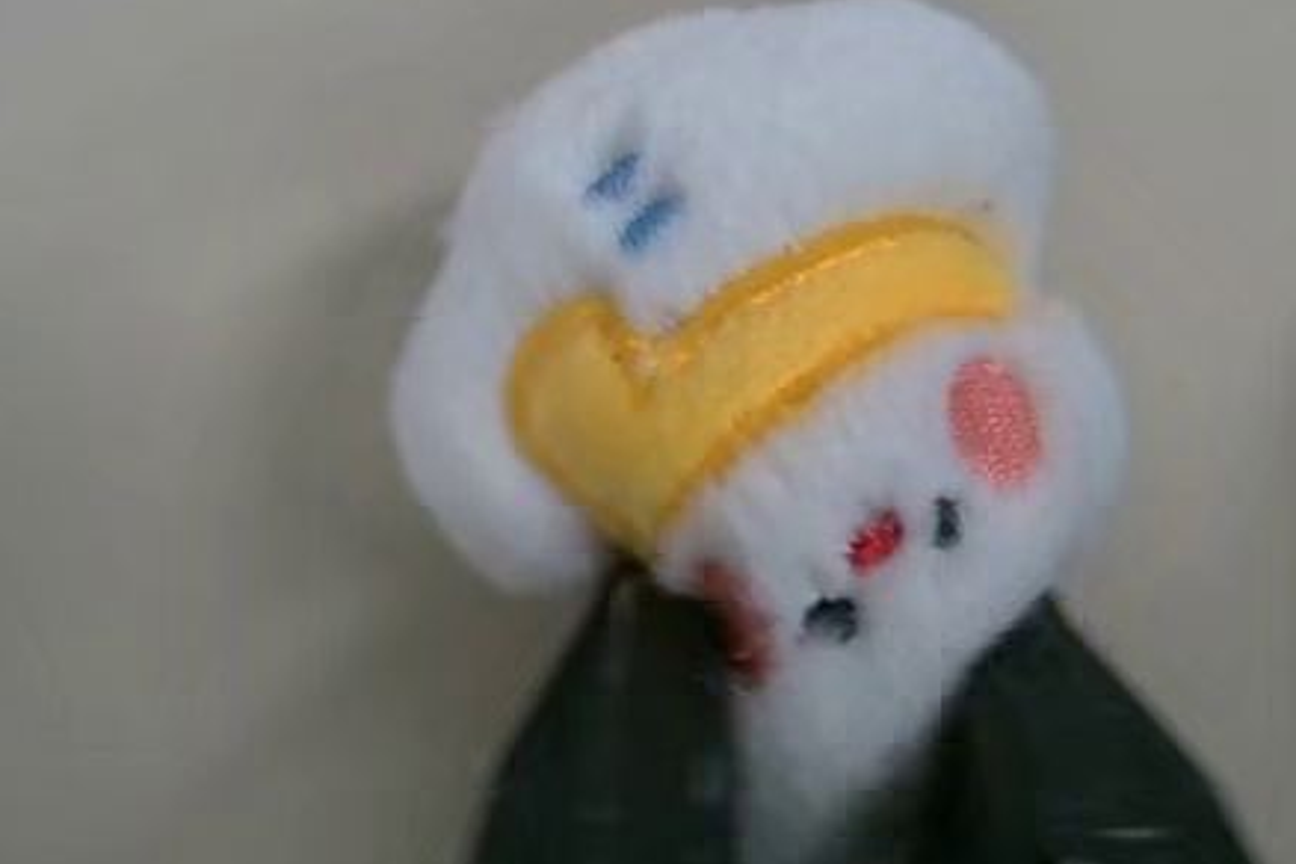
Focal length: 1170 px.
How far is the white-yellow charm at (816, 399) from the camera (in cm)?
8.4
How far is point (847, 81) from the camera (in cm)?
8.3
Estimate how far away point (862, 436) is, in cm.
7.2
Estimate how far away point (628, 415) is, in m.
0.078
